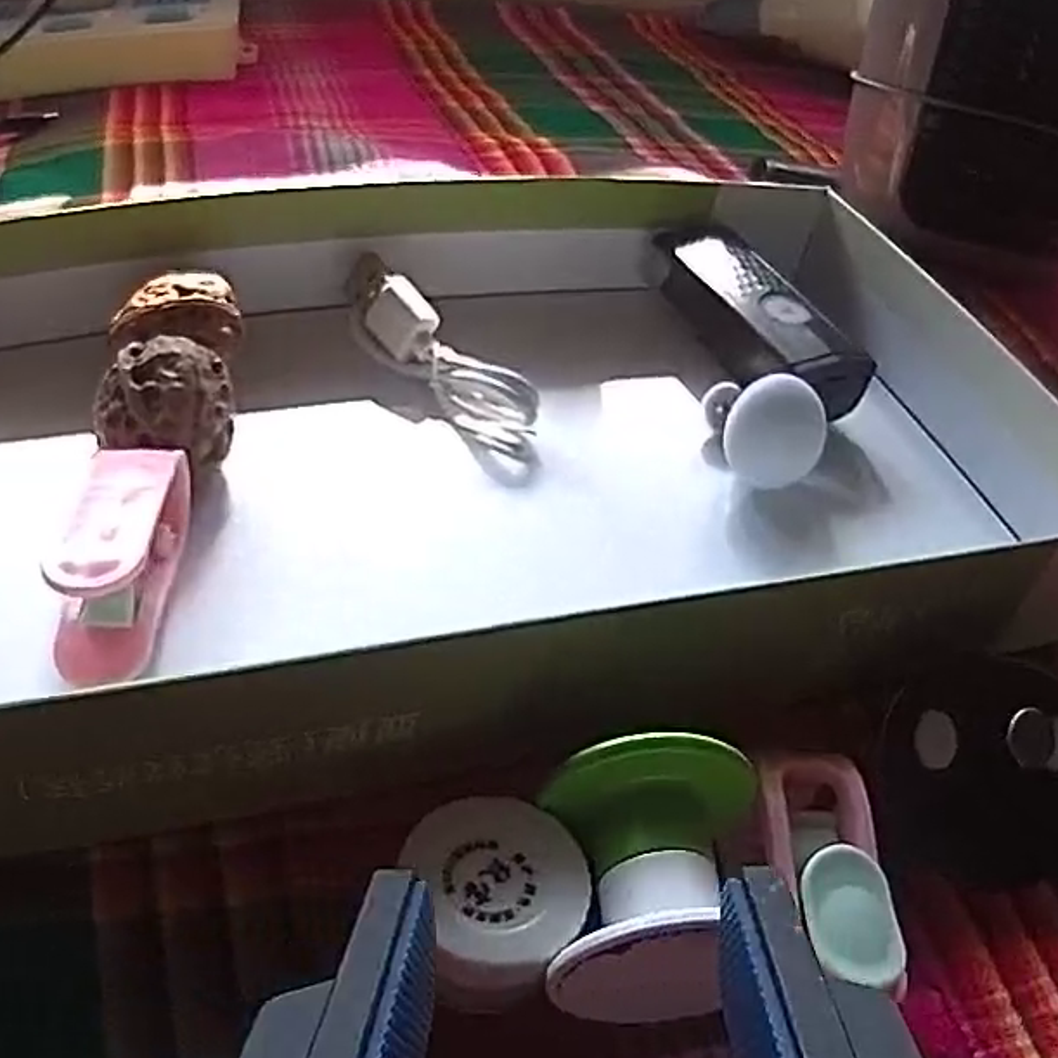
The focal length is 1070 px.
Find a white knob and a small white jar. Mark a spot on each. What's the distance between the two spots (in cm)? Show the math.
White knob: pixel (776, 440), depth ≈ 22.9 cm
Small white jar: pixel (494, 899), depth ≈ 14.1 cm
Offset in the image plane ≈ 9.6 cm
Depth offset = 22.9 - 14.1 = 8.8 cm
Distance = √(offset in the image plane² + depth offset²) = √(9.6² + 8.8²) = 13.0 cm
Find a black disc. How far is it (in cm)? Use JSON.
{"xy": [993, 787], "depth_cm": 17.5}
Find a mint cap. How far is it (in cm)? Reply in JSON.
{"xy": [845, 890], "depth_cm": 14.8}
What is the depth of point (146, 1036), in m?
0.136
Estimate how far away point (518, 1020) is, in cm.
14.9
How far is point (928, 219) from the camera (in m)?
0.333
